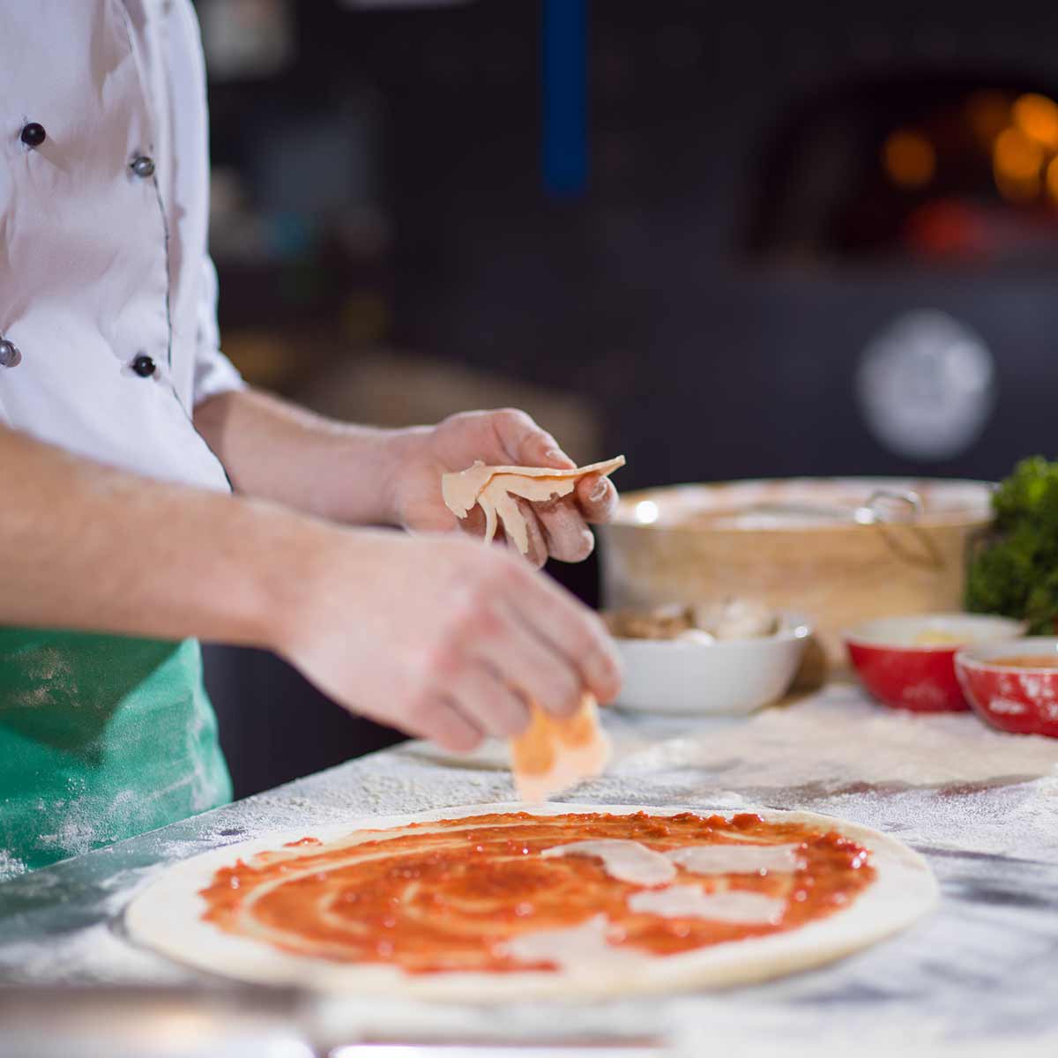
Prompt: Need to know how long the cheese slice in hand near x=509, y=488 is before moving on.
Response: 0.094 m.

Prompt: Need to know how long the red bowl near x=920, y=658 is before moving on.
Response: 0.098 m.

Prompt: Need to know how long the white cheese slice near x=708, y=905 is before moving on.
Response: 0.067 m.

